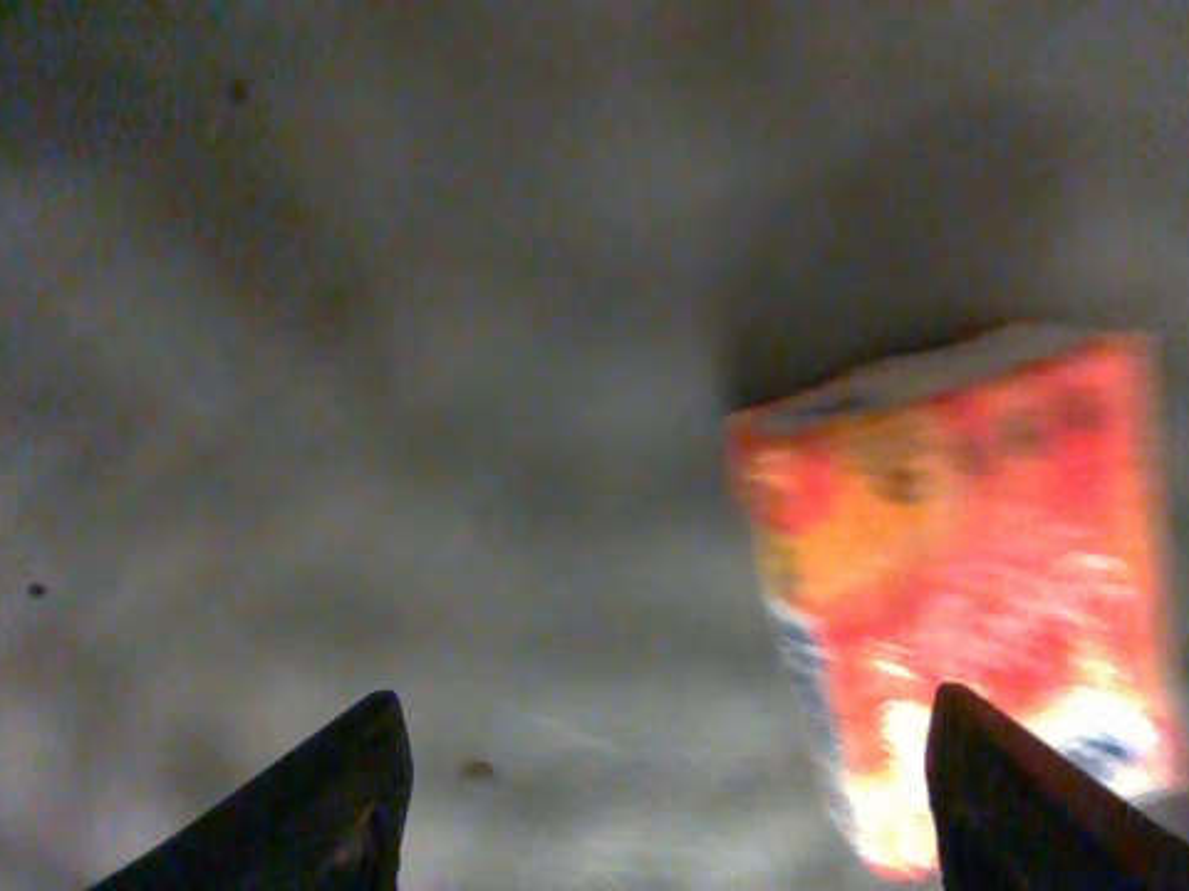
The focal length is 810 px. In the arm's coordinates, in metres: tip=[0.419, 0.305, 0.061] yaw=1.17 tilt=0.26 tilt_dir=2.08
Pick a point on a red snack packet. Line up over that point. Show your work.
Red snack packet: pixel (949, 496)
Spot straight below the gripper: (630, 595)
Error right in the picture ≈ 0.039 m
Error up in the picture ≈ 0.024 m
Picture right, in the arm's axes = (cos(yaw), sin(yaw)) = (cos(1.17), sin(1.17)) = (0.390, 0.921)
Picture up, in the arm's axes = (-sin(yaw), cos(yaw)) = (-0.921, 0.390)
Move = error right * picture right + error up * picture up = 0.039 * (0.390, 0.921) + 0.024 * (-0.921, 0.390) = (-0.007, 0.045) m
Goal = tip + move = (0.419, 0.305) + (-0.007, 0.045) = (0.412, 0.350) m
Distance to move = sqrt((-0.007)^2 + 0.045^2) = 0.046 m
Lined up before moving (within 0.02 m)? 0.046 >= 0.02, so no
